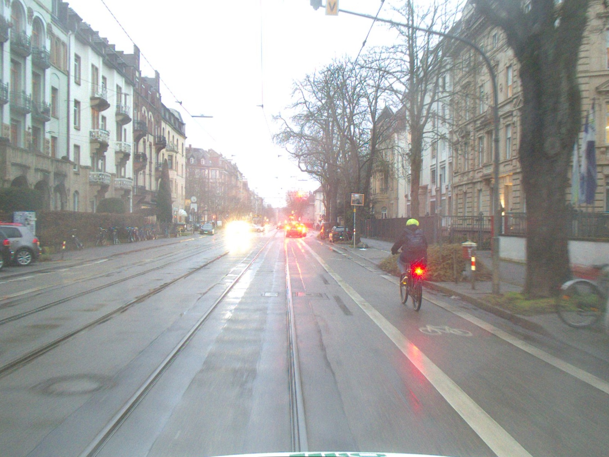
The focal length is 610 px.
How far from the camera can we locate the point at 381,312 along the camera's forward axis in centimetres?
1105

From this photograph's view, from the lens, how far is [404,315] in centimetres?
1095

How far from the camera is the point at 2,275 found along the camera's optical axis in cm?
1865

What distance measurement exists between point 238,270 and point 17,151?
21.0 m

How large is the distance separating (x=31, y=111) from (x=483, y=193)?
32.0 metres

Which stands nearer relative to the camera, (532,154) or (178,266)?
(532,154)

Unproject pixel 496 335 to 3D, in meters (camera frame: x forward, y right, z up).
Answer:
(9.19, 2.88, -1.53)

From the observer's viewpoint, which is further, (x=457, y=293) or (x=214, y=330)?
(x=457, y=293)

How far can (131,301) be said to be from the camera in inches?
475

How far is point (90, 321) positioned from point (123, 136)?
56.5 meters

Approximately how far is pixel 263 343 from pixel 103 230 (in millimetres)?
30172

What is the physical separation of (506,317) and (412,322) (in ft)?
6.88

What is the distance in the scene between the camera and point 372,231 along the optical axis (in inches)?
2541

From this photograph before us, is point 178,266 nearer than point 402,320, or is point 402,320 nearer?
point 402,320

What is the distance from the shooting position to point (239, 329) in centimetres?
904

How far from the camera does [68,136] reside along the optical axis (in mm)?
47843

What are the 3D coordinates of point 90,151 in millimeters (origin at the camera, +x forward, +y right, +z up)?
(52584, -18327, 6326)

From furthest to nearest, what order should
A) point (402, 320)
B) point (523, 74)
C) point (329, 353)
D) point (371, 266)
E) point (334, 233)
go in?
point (334, 233), point (371, 266), point (523, 74), point (402, 320), point (329, 353)

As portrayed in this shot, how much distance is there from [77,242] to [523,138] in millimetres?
25682

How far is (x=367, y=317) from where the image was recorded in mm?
10415

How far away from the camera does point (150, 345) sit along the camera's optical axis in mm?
7833

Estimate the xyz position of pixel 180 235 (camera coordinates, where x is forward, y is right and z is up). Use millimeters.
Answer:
(68352, -13721, -785)

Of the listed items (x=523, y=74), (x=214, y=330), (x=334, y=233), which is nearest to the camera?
(x=214, y=330)
